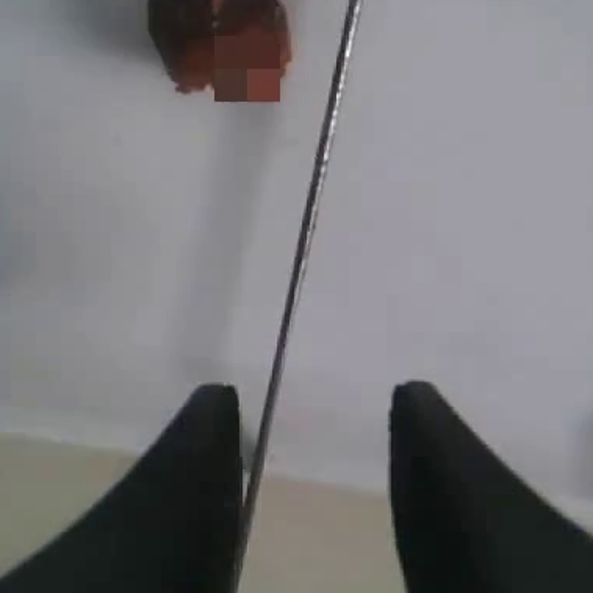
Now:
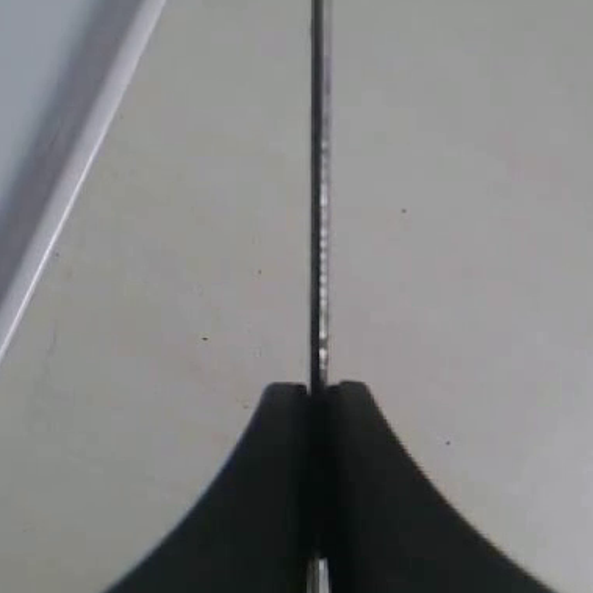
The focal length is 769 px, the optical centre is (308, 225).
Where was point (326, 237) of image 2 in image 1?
out of view
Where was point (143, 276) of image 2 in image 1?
out of view
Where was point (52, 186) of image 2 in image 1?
out of view
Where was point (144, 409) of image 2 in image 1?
out of view
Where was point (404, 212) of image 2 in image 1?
out of view
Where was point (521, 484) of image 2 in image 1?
out of view
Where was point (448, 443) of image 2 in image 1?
out of view
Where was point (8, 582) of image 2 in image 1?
out of view
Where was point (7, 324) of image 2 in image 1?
out of view
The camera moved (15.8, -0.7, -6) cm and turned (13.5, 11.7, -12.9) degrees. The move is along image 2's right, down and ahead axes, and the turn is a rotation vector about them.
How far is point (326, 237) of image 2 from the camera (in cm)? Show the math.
Match in image 1: out of view, so can't triangulate
Depth by eye ≈ 25.2 cm
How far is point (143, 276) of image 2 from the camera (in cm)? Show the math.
Match in image 1: out of view, so can't triangulate
Depth by eye ≈ 24.1 cm
